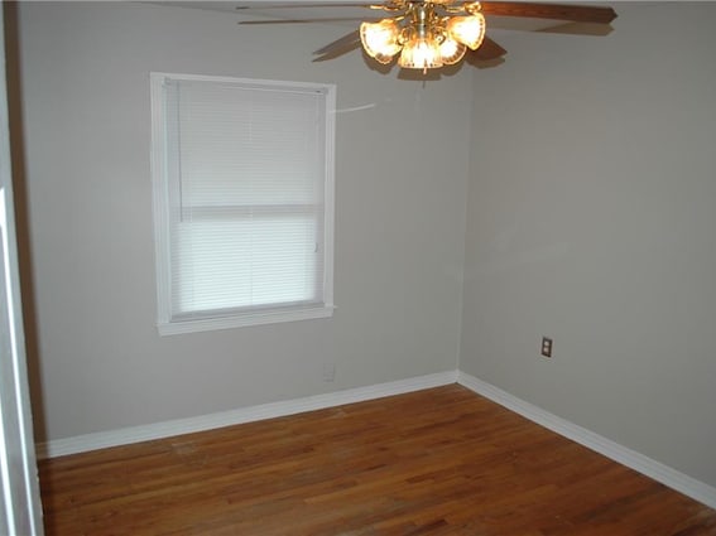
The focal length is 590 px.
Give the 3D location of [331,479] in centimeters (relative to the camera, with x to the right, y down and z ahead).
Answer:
(-14, 108, 302)

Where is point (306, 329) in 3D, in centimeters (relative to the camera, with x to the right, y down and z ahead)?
(-33, 39, 378)

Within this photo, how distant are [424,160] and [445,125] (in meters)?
0.28

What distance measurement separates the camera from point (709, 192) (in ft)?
8.99

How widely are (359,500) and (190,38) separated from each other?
2523mm

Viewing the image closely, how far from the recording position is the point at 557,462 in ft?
10.6

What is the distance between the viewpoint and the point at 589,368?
3.40 m

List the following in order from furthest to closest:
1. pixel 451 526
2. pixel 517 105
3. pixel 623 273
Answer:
pixel 517 105, pixel 623 273, pixel 451 526

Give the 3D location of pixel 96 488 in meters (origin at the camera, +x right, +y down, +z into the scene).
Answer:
(-1.27, 1.08, 2.89)

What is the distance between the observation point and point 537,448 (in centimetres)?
340

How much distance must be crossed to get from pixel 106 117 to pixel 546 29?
249cm

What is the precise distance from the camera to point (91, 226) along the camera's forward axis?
3074 mm

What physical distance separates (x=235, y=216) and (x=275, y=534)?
1733 millimetres

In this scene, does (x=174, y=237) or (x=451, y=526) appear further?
(x=174, y=237)

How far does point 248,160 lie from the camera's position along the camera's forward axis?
11.2 feet

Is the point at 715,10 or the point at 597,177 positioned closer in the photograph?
the point at 715,10

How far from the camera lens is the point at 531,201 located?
145 inches

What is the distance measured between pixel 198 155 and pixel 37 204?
850 mm

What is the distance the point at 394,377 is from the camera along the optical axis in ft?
13.6

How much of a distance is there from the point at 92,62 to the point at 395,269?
2.16 m

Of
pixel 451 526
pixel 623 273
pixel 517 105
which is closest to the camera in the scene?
pixel 451 526

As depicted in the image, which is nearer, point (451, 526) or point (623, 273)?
point (451, 526)

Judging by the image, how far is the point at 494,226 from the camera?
3962 millimetres
